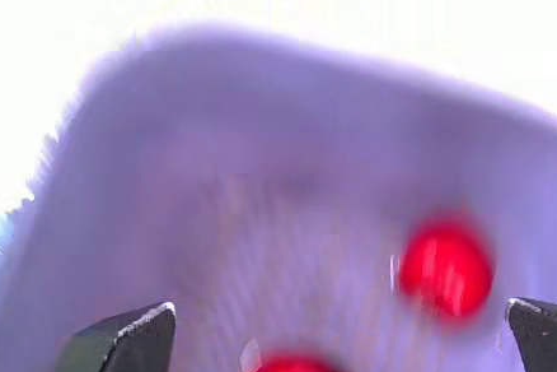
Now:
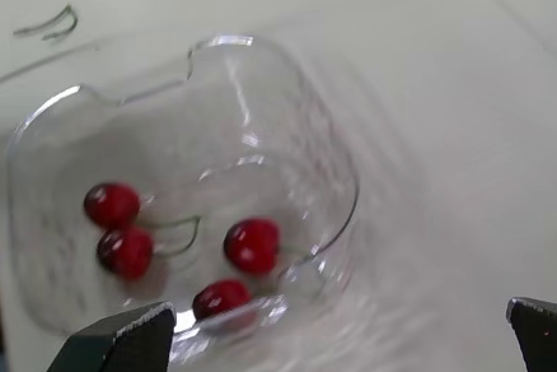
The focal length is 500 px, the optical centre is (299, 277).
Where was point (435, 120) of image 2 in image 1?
out of view
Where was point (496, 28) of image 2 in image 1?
out of view
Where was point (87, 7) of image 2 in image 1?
out of view
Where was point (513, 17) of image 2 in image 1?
out of view
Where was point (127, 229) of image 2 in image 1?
out of view
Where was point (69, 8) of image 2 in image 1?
out of view
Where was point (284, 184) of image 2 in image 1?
out of view
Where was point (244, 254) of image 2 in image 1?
out of view
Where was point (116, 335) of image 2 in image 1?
on the gripper
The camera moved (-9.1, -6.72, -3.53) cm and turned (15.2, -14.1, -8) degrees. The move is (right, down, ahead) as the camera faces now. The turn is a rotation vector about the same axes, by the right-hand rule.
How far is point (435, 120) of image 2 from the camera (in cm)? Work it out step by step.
Same point in image 1: out of view, so can't triangulate
Depth: about 31.7 cm
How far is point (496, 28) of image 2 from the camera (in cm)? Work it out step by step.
Same point in image 1: out of view, so can't triangulate
Depth: about 35.0 cm
